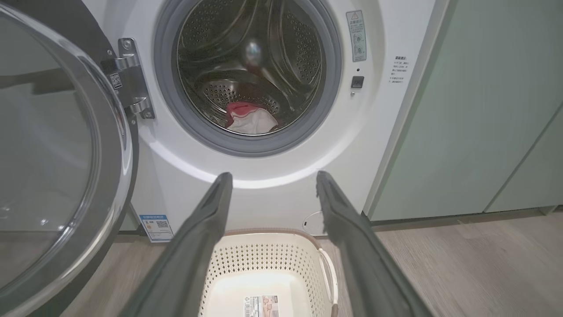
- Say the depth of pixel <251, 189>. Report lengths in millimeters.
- around 520 mm
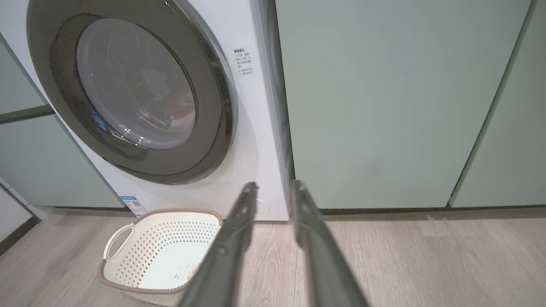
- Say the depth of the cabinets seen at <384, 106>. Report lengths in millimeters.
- around 423 mm
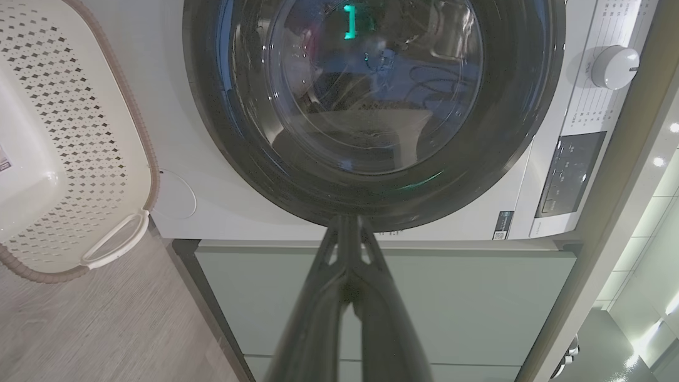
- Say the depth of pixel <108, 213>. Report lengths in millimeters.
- around 449 mm
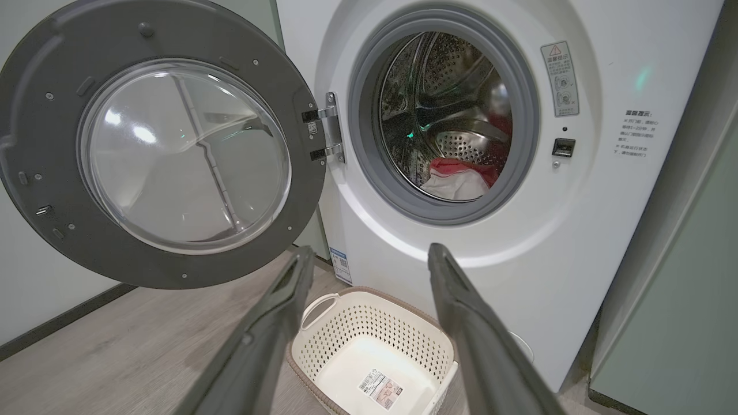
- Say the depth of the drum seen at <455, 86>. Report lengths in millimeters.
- around 704 mm
